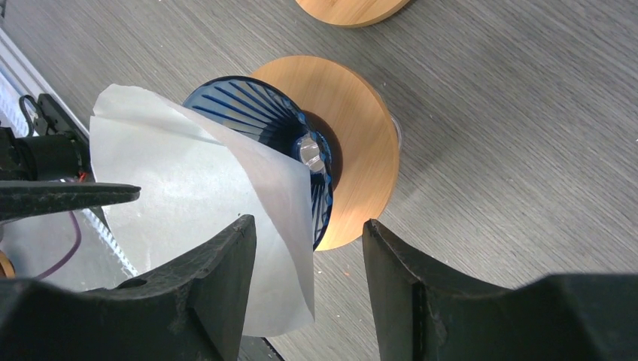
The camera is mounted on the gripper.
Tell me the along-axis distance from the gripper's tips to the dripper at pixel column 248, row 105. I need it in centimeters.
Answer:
about 5.3 cm
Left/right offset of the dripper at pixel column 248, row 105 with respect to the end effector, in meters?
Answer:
0.030 m left
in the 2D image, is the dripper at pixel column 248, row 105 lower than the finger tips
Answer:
no
